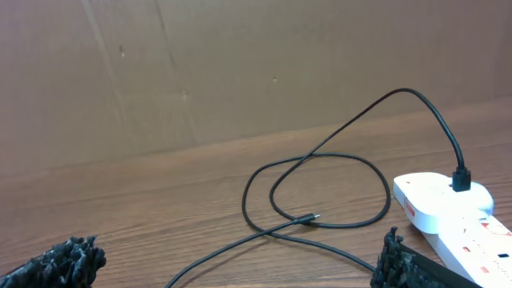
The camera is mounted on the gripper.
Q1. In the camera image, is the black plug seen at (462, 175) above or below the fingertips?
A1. In the camera image, the black plug seen at (462, 175) is above the fingertips.

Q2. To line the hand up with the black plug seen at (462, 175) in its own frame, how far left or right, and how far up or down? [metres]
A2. The gripper should go 0.209m right and 0.066m down.

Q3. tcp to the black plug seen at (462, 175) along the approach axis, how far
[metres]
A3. That'd be 0.166m.

